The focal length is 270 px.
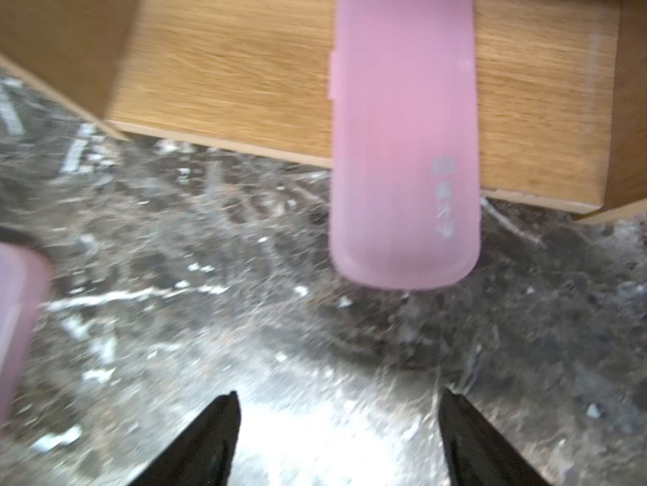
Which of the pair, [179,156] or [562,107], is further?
[179,156]

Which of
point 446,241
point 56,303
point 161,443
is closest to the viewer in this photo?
point 446,241

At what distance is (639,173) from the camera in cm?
12.2

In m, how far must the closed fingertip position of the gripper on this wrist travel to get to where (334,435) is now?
0.087

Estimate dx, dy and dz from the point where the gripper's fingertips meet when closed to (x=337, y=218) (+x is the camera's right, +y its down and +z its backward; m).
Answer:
(0.003, -0.064, -0.051)

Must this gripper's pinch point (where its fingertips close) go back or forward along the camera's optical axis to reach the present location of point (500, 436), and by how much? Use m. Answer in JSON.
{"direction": "back", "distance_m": 0.027}

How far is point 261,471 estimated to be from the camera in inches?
6.51

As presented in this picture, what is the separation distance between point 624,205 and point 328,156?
153mm

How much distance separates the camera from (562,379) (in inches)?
5.78

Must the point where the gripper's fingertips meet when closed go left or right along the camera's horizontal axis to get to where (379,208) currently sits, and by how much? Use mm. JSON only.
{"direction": "right", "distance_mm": 24}

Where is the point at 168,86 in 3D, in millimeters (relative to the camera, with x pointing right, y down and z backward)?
(-102, -96, -186)

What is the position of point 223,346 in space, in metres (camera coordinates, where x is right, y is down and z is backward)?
(-0.065, 0.063, -0.180)

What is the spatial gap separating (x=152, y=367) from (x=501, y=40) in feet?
0.950

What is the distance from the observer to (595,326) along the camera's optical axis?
14.8 centimetres

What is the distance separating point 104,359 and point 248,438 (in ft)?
0.367

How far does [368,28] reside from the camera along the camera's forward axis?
6.21 inches

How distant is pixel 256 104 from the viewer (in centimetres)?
17.6

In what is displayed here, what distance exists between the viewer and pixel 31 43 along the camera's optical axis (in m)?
0.145

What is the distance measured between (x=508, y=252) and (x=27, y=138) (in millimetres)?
364

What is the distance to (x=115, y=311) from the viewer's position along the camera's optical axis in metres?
0.195

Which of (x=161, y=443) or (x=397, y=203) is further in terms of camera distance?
(x=161, y=443)

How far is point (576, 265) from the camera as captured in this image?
15.3cm

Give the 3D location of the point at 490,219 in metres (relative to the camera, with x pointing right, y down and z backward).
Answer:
(0.104, -0.014, -0.164)

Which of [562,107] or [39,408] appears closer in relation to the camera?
[562,107]

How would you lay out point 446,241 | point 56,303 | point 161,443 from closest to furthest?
point 446,241 → point 161,443 → point 56,303

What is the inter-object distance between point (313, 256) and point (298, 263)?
0.011 metres

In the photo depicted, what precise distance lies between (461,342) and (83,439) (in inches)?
9.88
